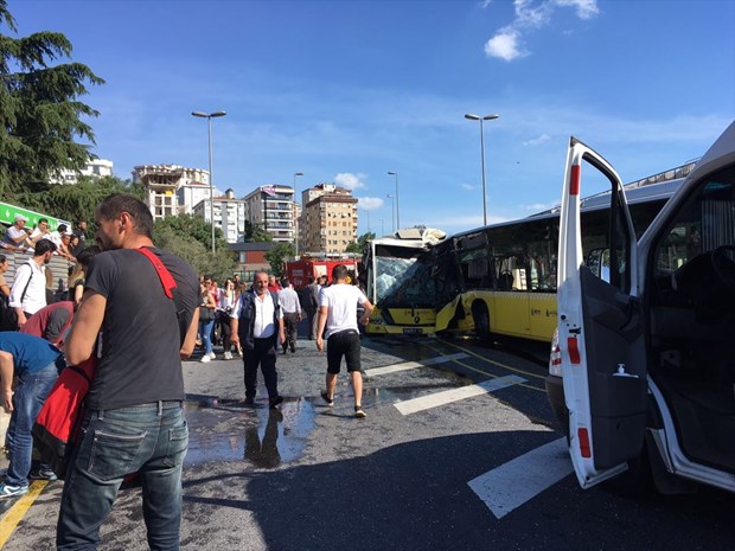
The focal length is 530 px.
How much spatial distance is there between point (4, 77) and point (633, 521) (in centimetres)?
2827

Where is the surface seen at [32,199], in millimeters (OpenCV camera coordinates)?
(-14837, -3361, 23328)

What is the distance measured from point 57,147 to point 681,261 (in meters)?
26.4

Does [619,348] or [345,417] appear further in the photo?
[345,417]

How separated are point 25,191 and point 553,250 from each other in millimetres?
23556

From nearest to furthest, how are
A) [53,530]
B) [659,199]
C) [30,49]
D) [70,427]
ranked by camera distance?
[70,427] < [53,530] < [659,199] < [30,49]

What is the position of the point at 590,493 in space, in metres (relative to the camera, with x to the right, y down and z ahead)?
(1.70, 1.66, 4.00)

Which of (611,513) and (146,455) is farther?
(611,513)

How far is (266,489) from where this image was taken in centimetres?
429

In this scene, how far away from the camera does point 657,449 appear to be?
3.32 meters

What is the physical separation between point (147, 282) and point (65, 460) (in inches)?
33.1

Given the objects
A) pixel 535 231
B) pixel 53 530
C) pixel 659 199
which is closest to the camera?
pixel 53 530

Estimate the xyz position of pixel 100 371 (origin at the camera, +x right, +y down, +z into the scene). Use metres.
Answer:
(-1.17, 0.42, 2.29)

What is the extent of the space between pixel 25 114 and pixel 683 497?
27170 mm

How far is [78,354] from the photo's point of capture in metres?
2.22

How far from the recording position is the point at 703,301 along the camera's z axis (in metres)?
3.55

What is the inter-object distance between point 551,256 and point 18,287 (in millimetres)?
8808

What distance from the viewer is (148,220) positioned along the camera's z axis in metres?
2.59

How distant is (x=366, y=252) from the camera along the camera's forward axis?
50.7ft

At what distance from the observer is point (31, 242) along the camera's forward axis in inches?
381

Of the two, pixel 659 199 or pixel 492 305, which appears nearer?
pixel 659 199

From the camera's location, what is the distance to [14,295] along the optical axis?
6.17m

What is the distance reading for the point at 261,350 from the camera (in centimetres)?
702
